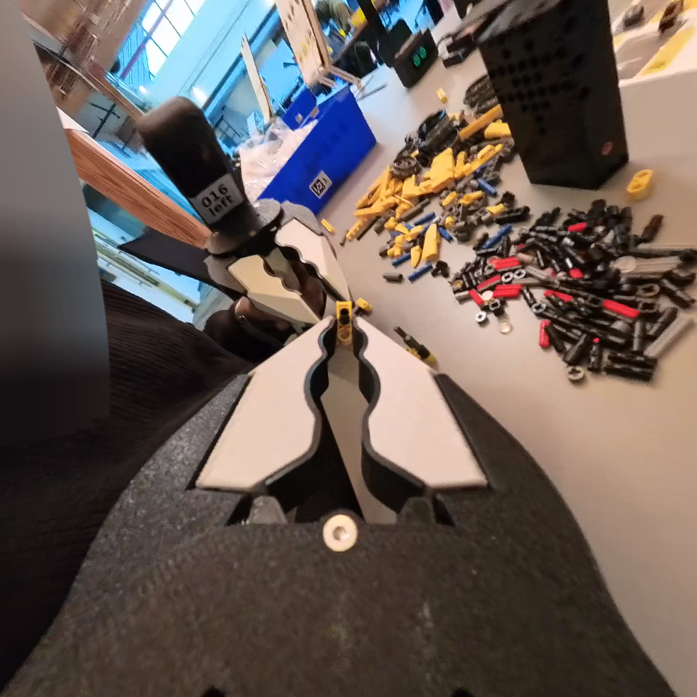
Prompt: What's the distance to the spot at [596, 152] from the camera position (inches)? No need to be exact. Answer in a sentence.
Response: That's 7 inches.

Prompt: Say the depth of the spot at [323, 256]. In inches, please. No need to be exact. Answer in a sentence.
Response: It's about 8 inches away.

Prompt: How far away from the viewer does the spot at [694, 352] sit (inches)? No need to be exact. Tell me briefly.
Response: Roughly 5 inches.

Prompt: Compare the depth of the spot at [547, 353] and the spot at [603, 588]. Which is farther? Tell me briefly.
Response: The spot at [547, 353], I'd say.

